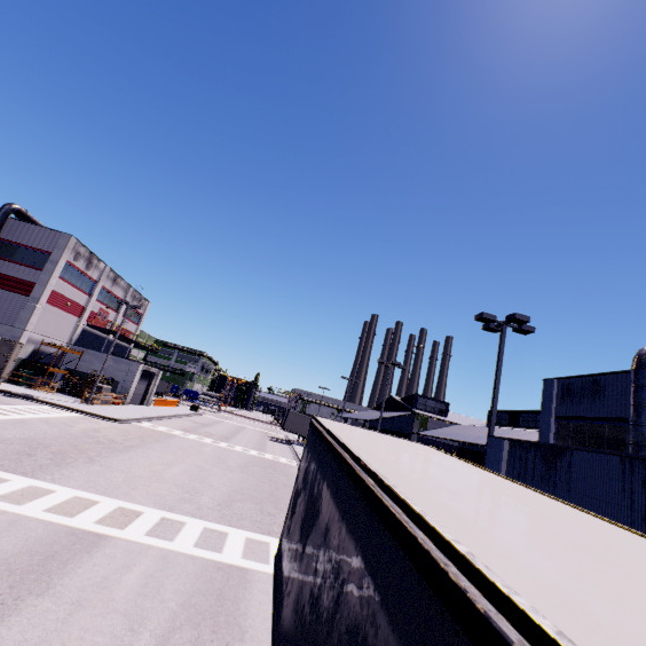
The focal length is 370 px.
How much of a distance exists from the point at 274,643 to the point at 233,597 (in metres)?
4.39

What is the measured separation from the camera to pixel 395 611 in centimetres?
189

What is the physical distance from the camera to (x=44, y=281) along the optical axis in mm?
35126

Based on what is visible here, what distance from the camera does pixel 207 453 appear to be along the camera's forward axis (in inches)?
1051

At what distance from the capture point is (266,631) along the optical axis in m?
7.51

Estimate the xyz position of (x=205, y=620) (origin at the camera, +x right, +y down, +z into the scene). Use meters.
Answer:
(-2.30, 5.83, 7.35)

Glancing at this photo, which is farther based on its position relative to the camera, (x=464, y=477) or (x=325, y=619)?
(x=464, y=477)

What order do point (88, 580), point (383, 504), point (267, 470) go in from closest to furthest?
point (383, 504) < point (88, 580) < point (267, 470)

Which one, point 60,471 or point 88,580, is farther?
point 60,471

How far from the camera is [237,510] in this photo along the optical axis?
1501 cm

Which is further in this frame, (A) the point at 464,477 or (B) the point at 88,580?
(B) the point at 88,580

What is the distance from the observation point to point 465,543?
167cm

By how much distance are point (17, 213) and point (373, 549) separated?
154 ft

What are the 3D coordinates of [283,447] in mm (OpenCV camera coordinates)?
(-4833, 15289, 45522)

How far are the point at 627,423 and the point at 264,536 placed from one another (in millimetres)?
17462

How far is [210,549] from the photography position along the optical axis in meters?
10.7

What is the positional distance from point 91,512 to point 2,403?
64.5ft

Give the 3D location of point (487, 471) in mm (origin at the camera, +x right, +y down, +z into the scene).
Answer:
(2587, 2332, 5804)

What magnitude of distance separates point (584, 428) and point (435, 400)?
3094cm

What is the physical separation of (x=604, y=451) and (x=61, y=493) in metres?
15.7

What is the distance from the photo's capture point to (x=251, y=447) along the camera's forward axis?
121 ft

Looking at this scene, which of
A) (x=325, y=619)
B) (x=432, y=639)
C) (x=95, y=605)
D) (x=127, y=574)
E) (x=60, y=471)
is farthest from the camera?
(x=60, y=471)

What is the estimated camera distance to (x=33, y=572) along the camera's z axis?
7.42 metres
